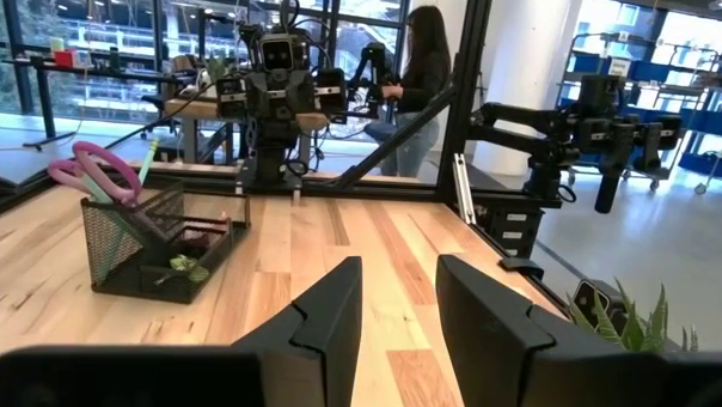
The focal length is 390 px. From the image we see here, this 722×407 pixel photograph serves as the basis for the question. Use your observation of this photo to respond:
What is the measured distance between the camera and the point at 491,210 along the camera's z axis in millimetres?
851

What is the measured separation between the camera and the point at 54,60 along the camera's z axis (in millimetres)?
3555

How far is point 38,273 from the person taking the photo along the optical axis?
0.421 meters

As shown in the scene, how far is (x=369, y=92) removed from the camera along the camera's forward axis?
7.737 feet

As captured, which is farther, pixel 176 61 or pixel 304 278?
pixel 176 61

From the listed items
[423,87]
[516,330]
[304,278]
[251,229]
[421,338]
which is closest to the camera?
[516,330]

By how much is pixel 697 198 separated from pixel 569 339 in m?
6.348

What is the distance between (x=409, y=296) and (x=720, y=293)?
317.6 centimetres

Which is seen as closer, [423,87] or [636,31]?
[423,87]

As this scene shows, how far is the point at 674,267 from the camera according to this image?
2837mm

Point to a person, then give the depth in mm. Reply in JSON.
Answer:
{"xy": [418, 71], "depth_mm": 2251}

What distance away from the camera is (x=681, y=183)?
493.1 cm

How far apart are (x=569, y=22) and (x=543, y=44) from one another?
0.474m

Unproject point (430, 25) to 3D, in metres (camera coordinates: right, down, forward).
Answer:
(0.402, -1.016, 2.213)

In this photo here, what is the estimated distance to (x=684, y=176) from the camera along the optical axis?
468.0 cm

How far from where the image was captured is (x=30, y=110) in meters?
3.958

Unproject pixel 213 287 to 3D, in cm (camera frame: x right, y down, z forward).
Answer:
(-16.5, 9.4, 43.3)

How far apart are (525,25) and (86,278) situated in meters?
4.011
